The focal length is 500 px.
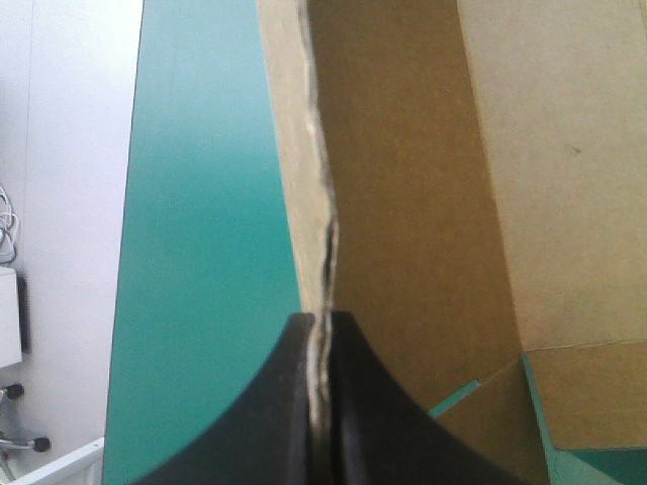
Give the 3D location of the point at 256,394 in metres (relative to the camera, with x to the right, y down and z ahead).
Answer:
(-0.010, 0.029, 0.082)

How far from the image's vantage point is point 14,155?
261.6 centimetres

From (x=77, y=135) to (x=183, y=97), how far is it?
6.858 feet

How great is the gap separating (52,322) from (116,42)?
4.701 ft

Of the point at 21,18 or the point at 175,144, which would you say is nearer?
the point at 175,144

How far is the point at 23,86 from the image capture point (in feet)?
8.138

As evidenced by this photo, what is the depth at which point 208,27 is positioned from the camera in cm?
41.2

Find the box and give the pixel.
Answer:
(404, 202)

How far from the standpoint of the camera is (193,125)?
0.427 metres

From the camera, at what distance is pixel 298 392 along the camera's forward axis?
3.23 inches

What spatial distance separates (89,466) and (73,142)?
147.7 centimetres

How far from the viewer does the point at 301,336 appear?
0.102 m

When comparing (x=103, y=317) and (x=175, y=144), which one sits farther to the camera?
(x=103, y=317)

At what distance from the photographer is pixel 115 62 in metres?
2.065

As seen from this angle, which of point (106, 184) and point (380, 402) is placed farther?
point (106, 184)

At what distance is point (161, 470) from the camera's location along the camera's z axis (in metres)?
0.061

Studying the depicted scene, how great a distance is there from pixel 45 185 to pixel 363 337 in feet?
8.942

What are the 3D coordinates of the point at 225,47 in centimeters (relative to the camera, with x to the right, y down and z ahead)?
(-7.5, -13.7, 40.4)
